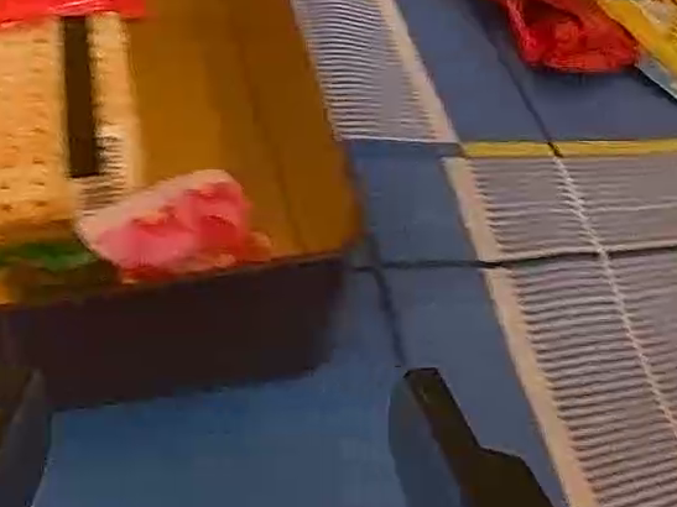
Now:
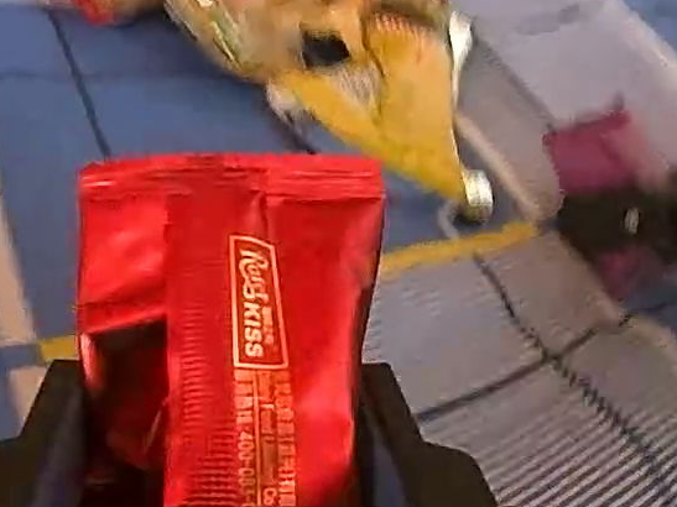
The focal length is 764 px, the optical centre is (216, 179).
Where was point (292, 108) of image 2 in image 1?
[609, 20]
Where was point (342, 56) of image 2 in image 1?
out of view
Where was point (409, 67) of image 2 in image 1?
out of view
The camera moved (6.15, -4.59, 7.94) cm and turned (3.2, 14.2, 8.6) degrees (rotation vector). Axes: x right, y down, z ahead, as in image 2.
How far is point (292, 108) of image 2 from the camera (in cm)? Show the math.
In image 1: (609, 20)
Lens distortion: too large to triangulate
Depth by eye ≈ 25.9 cm
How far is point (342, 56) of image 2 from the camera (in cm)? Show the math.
In image 1: out of view, so can't triangulate
Depth by eye ≈ 27.8 cm
